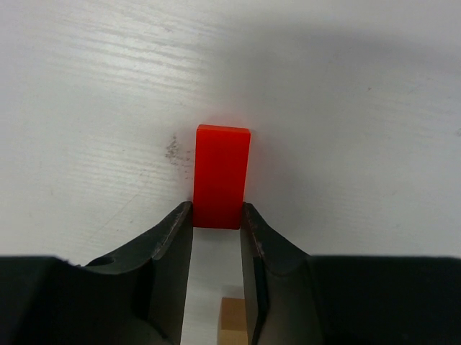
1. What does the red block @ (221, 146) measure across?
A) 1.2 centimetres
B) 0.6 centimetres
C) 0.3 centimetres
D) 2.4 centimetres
D
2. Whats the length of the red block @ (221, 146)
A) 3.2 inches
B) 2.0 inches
B
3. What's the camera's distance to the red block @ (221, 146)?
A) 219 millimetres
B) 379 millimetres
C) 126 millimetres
C
